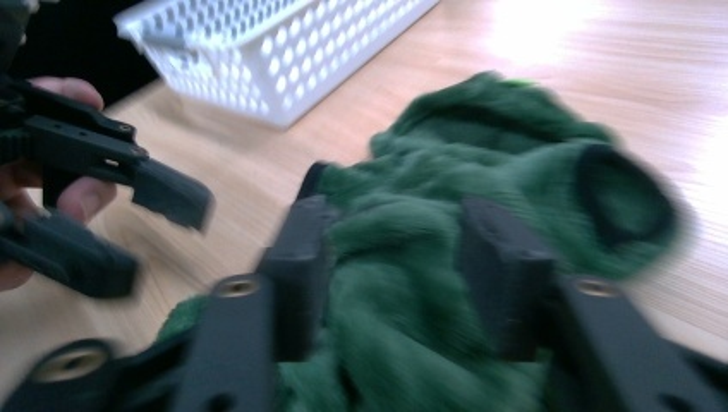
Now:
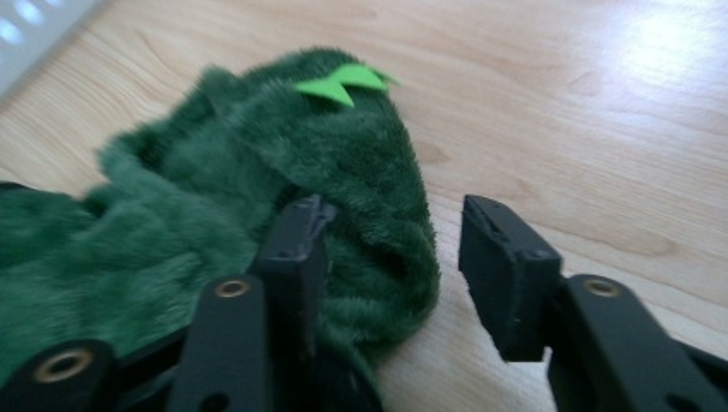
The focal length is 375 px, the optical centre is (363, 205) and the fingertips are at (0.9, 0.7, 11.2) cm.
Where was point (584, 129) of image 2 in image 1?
[723, 134]
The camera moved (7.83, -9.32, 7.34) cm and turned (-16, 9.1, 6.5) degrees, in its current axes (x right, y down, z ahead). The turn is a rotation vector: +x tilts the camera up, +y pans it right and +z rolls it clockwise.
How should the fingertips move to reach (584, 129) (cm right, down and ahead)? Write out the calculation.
In image 1: (723, 134)
Lens distortion: small
Without the rotation = (723, 134) rotated by (16, -9.1, -6.5) degrees = (637, -4)
Disparity in y = -4 - 129 = -133 px
Pixels from centre = -4 - 205 = -209 px
Depth = (focal length * move down - pixels from centre * move ahead) / disparity = (375 * (-9.32) - (-209) * 7.34) / (-133) = (-3495 - (-1534.06)) / (-133) = -1960.94 / (-133) = 14.7 cm
Right of the camera = (x - centre x) * depth / focal length = (584 - 363) * 14.7 / 375 = 8.7 cm
Down from the camera = (y - centre y) * depth / focal length = (129 - 205) * 14.7 / 375 = -3.0 cm
Offset = (right, down, depth) - fingertips = (8.7, -3.0, 14.7) - (0.9, 0.7, 11.2) = (7.8, -3.7, 3.5) cm
Is that point where the fingertips would close? no
